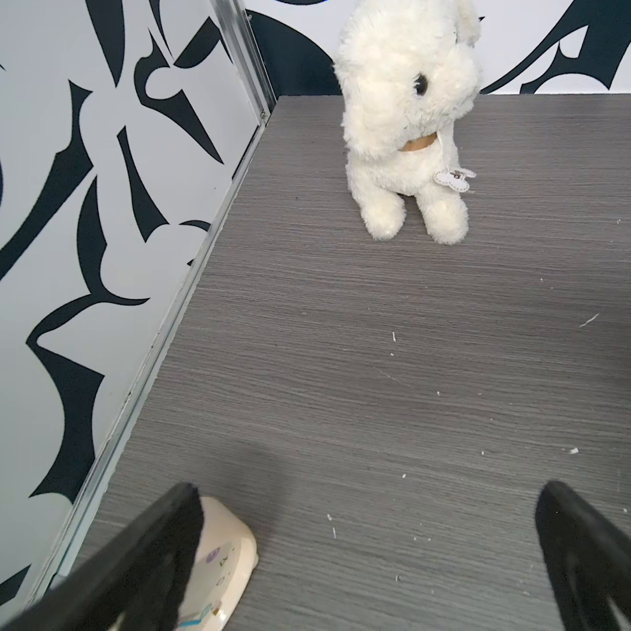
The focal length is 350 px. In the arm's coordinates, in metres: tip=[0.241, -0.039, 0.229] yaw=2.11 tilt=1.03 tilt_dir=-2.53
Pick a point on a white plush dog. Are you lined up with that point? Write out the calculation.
White plush dog: pixel (406, 64)
Where the gripper would land, going straight down: (394, 525)
Error right in the image ~ 0.029 m
Error up in the image ~ 0.260 m
Image right, in the arm's axes = (cos(yaw), sin(yaw)) = (cos(2.11), sin(2.11)) = (-0.513, 0.858)
Image up, in the arm's axes = (-sin(yaw), cos(yaw)) = (-0.858, -0.513)
Move = error right * image right + error up * image up = 0.029 * (-0.513, 0.858) + 0.260 * (-0.858, -0.513) = (-0.238, -0.108) m
Target = tip + move = (0.241, -0.039) + (-0.238, -0.108) = (0.003, -0.147) m
Length of the move = sqrt((-0.238)**2 + (-0.108)**2) = 0.261 m
Lined up (within 0.02 m)? 0.261 >= 0.02, so no
